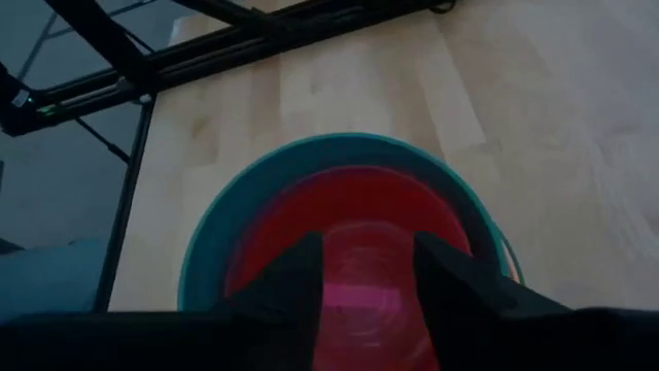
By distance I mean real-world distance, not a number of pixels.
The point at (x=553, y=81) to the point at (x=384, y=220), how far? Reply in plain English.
Close to 30cm.

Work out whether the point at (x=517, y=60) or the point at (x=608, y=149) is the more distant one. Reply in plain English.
The point at (x=517, y=60) is the more distant one.

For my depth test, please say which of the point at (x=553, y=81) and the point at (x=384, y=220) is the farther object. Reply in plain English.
The point at (x=553, y=81), I'd say.

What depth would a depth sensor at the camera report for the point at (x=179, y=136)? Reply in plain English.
The depth is 46cm.

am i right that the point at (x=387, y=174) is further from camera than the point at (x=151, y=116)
No

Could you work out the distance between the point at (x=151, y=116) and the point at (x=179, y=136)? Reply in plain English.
I get 8cm.

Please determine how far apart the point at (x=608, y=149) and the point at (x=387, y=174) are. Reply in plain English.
About 25cm, straight-line.

